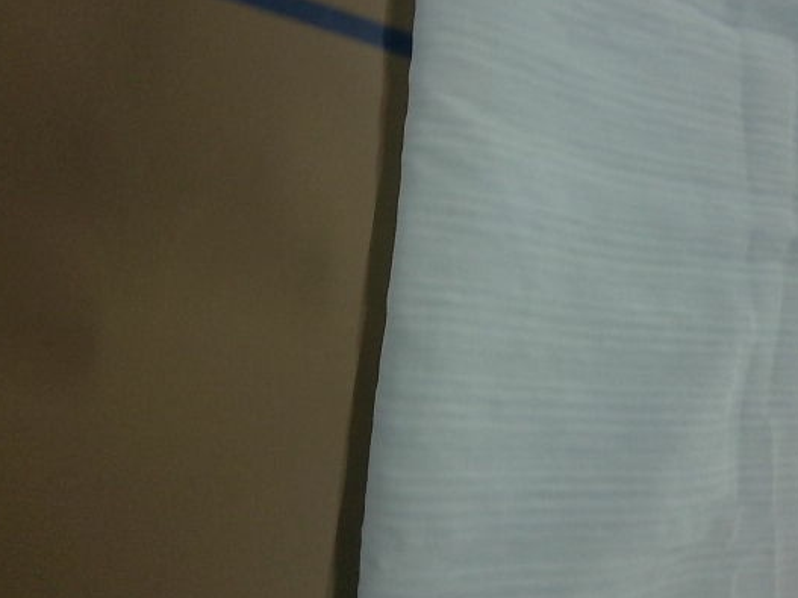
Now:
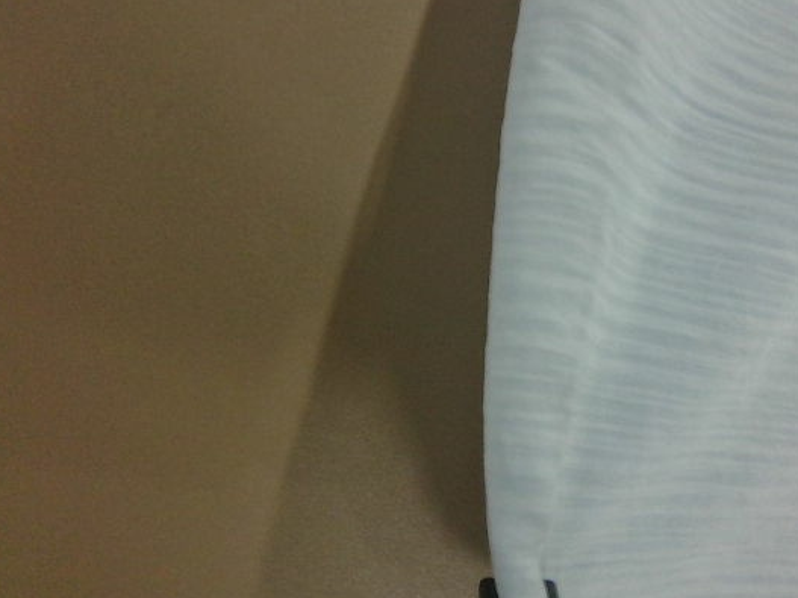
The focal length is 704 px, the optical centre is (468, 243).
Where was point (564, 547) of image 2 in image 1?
out of view
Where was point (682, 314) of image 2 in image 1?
out of view
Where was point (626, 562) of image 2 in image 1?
out of view
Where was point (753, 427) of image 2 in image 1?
out of view
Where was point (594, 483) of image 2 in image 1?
out of view
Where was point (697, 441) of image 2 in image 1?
out of view
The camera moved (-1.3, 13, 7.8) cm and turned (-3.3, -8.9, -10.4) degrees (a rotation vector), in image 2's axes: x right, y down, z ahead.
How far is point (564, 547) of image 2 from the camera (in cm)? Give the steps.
Same point in image 1: out of view, so can't triangulate
Depth by eye ≈ 17.8 cm
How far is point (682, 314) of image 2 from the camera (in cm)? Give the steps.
Same point in image 1: out of view, so can't triangulate
Depth by eye ≈ 19.3 cm
